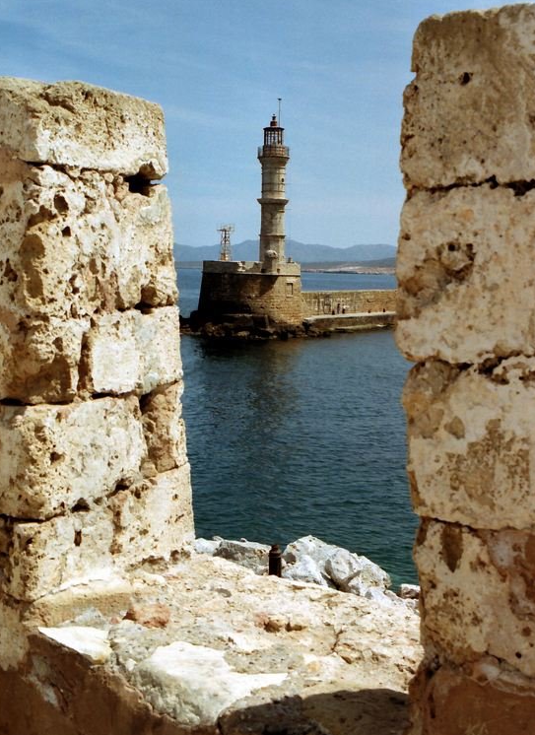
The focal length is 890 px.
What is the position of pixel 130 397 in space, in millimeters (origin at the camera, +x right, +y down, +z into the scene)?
(-636, 140, 4125)

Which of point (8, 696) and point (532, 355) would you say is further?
point (8, 696)

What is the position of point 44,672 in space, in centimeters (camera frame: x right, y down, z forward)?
(-93, 127, 368)

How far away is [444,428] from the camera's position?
2479mm

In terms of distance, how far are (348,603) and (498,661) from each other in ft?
5.09

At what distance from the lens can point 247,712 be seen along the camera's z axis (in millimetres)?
3038

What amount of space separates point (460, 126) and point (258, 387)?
3339cm

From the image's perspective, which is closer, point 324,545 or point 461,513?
point 461,513

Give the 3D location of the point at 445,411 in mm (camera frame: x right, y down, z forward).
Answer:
(497, 122, 2474)

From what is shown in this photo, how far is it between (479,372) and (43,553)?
2118 millimetres

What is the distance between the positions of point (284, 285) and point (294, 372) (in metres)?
9.84

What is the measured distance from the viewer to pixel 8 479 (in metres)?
3.69

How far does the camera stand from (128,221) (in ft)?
13.4

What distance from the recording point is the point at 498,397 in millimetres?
2376

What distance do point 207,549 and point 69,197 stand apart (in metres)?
5.29

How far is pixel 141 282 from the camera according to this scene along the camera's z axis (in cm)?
418

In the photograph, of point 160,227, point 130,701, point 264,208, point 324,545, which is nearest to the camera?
point 130,701

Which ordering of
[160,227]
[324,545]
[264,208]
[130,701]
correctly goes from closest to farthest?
1. [130,701]
2. [160,227]
3. [324,545]
4. [264,208]

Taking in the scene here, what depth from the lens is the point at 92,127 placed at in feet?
12.6

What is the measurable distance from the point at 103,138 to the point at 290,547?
5.97m

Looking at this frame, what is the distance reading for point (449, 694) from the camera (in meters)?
2.52

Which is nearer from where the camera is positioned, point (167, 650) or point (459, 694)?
point (459, 694)

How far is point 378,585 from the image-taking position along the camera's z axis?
8.67 meters
